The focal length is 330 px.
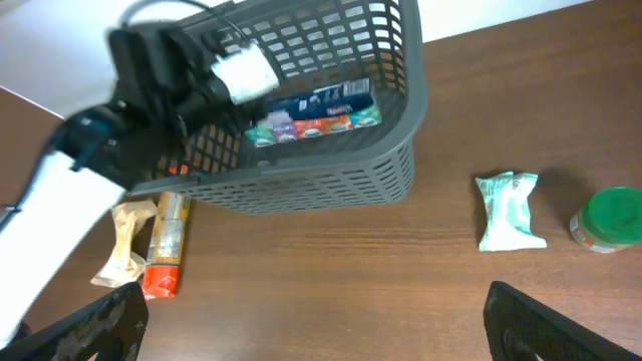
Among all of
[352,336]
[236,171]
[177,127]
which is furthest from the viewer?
[352,336]

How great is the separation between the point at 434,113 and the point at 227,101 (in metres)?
0.391

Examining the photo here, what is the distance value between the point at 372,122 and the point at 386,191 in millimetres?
182

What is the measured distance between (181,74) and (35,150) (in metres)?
0.885

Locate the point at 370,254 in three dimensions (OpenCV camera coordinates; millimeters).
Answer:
(90, 127, 555)

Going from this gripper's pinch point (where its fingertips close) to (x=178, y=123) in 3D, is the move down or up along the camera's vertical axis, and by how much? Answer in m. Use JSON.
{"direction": "up", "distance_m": 0.096}

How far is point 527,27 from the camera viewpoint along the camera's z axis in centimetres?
60.1

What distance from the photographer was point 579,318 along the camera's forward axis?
421mm

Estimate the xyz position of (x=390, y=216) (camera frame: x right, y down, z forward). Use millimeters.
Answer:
(127, 63, 567)

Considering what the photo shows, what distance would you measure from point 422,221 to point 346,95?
0.250 metres

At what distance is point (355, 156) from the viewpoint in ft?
1.048

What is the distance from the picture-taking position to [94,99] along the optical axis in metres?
0.908

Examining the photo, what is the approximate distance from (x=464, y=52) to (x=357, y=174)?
416 millimetres

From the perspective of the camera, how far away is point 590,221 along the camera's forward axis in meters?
0.390

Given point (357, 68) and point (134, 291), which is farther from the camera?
point (357, 68)

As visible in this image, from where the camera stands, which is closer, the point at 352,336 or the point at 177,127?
the point at 177,127

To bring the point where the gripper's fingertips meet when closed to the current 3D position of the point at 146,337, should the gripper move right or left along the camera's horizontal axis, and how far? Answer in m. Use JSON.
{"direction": "left", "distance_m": 0.046}

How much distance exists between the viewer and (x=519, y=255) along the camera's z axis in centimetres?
47.2

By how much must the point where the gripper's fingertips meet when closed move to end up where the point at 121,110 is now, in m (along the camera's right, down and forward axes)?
(-0.191, -0.102, 0.220)

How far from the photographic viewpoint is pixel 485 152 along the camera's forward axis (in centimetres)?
54.6

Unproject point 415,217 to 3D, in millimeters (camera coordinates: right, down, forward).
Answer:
(165, 63, 549)

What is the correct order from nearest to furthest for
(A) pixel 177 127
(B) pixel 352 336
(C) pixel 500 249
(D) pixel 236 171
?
(A) pixel 177 127, (D) pixel 236 171, (C) pixel 500 249, (B) pixel 352 336

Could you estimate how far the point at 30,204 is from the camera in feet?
0.987

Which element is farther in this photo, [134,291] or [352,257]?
[352,257]

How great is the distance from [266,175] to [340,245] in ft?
0.896

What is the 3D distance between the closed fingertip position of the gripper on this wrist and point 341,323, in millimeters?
483

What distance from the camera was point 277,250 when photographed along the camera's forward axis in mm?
627
